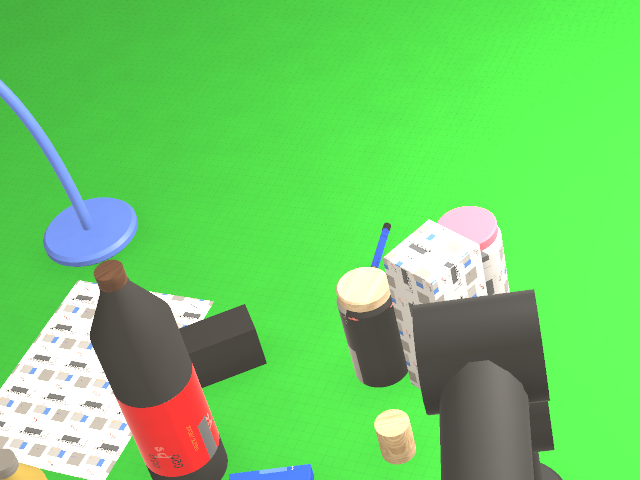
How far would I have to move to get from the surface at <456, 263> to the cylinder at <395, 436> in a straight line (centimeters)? 20
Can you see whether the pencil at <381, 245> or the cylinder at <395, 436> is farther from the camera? pencil
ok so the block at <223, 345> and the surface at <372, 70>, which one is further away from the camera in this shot surface at <372, 70>
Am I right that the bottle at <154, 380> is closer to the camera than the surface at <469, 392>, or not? No
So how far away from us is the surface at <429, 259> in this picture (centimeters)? 139
